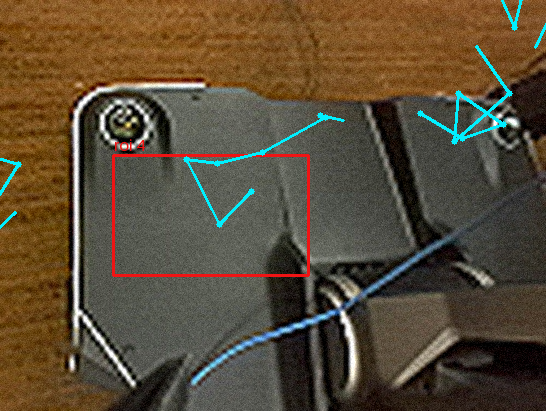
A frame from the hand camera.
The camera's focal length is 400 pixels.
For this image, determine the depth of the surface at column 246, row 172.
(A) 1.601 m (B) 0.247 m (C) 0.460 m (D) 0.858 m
C
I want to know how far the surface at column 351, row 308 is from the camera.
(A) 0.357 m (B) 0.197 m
A
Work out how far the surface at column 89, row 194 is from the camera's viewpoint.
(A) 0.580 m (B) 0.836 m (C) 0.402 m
C
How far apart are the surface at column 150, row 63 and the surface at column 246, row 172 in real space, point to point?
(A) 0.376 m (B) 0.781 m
A
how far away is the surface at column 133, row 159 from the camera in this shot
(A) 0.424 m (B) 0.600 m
A
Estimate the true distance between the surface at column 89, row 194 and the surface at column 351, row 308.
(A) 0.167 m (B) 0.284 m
B
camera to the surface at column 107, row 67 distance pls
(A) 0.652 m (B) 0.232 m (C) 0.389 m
A
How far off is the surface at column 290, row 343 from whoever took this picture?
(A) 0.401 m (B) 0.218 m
A
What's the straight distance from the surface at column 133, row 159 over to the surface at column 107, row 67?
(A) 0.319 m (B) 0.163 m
A
